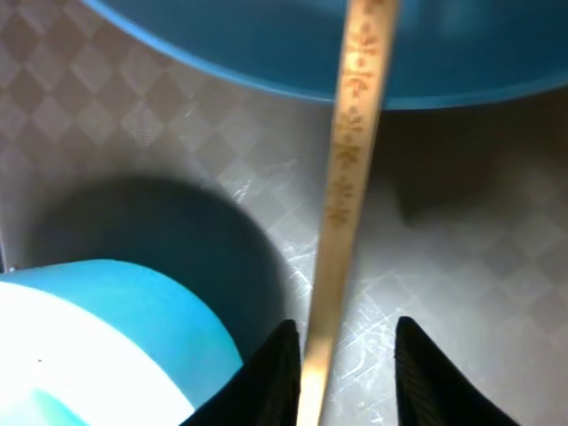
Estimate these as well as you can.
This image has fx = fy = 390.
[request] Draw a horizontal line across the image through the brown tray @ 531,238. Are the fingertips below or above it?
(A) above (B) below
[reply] (B)
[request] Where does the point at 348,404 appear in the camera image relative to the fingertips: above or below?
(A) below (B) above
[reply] (A)
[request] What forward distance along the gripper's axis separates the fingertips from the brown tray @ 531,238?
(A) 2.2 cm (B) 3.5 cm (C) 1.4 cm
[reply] (B)
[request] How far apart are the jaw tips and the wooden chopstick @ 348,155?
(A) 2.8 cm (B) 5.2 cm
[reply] (B)
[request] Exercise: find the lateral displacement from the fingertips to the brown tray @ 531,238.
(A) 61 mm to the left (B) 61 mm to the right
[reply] (B)
